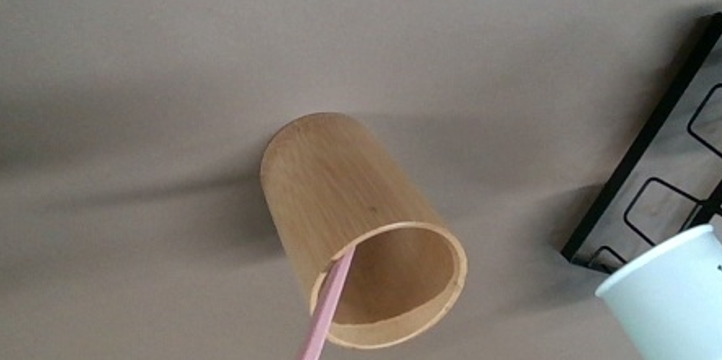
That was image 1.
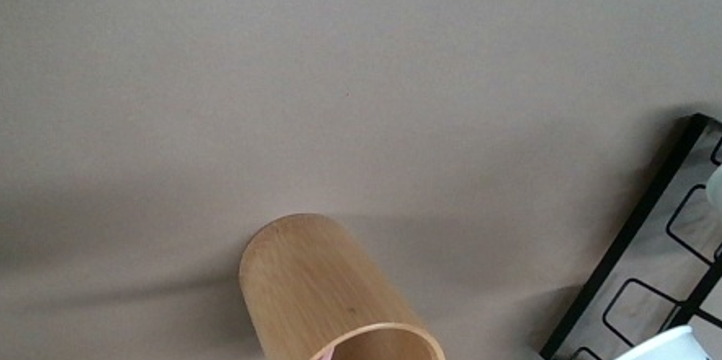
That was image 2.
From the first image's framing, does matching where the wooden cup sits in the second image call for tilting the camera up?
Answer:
yes
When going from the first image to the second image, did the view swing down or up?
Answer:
up
